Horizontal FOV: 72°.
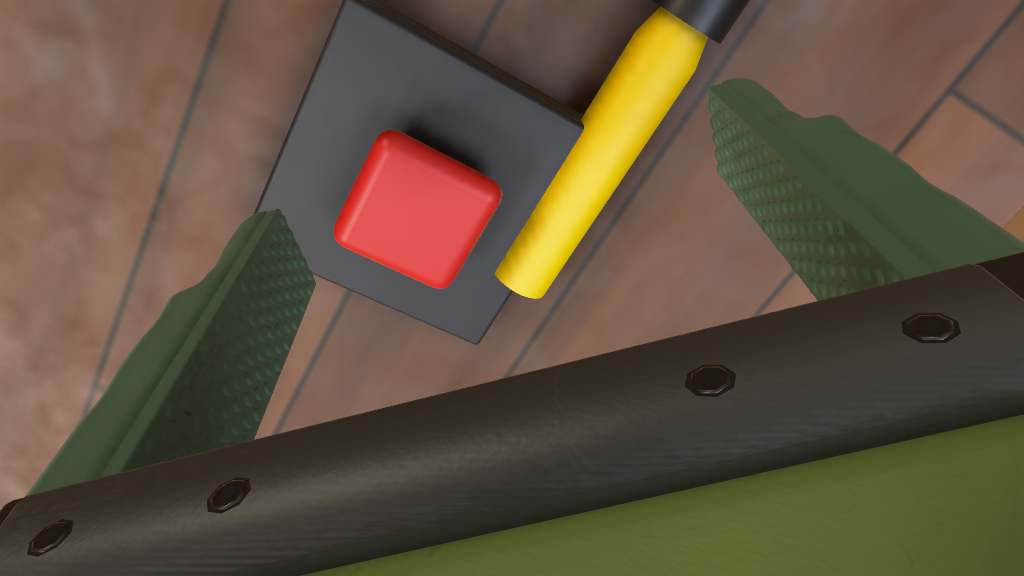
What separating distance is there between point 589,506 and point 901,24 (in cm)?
25.5

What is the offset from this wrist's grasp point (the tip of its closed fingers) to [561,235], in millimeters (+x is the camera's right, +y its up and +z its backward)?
(21, -6, -75)

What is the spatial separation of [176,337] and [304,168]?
0.128 meters

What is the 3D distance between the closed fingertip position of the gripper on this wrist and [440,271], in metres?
0.070

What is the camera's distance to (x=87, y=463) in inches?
4.14

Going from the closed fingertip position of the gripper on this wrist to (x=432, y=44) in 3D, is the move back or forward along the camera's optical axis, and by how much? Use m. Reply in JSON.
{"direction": "forward", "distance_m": 0.047}

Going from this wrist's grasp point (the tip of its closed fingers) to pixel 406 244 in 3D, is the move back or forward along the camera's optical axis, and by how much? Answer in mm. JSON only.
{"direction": "forward", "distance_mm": 58}

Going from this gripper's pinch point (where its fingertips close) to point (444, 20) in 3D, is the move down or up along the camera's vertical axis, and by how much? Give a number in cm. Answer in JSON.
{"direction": "up", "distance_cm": 6.7}

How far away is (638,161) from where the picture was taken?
10.73 inches

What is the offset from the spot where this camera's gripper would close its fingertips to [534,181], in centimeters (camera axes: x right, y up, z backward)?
(1.1, 1.3, -7.2)

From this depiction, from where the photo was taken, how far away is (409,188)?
23.2cm

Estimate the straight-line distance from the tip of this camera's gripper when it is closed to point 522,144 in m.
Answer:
0.070

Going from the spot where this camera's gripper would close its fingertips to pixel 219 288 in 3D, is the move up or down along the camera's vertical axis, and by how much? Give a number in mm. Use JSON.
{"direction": "down", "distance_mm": 25}

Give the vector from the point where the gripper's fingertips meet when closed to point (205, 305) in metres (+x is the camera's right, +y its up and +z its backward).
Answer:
(-0.058, -0.029, 0.041)

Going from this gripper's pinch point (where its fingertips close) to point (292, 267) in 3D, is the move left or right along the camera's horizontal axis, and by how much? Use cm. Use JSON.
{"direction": "left", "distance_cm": 5.3}

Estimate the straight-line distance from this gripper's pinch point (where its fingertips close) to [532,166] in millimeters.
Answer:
72

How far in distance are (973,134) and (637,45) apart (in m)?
0.142

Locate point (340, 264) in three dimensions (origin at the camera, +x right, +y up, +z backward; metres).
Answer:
(-0.065, 0.009, -0.270)

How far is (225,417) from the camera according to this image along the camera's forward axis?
13.3 centimetres

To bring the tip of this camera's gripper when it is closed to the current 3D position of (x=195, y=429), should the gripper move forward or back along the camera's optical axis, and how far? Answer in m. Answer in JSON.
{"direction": "back", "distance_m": 0.061}
